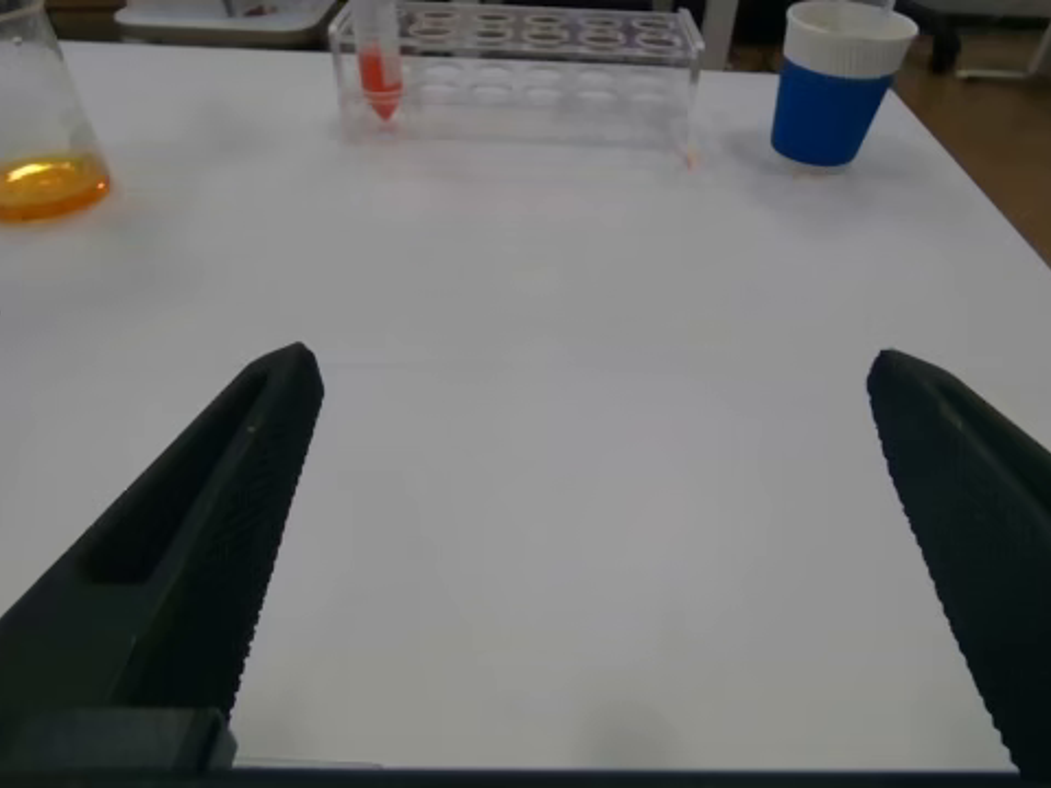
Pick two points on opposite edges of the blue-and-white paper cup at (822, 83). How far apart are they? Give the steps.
Actual size ≈ 6.6 cm
Opposite edges: (779, 77), (885, 92)
Size in pixels = √((885 - 779)² + (92 - 77)²) = 107 px
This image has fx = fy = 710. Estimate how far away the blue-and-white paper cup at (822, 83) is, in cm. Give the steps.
Depth = focal length × actual size / size in pixels = 710 × 6.6 / 107 = 43.8 cm
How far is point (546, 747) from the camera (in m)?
0.215
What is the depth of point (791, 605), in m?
0.252
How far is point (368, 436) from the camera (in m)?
0.302
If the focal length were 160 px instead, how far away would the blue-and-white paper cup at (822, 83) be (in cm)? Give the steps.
Depth = focal length × actual size / size in pixels = 160 × 6.6 / 107 = 9.9 cm
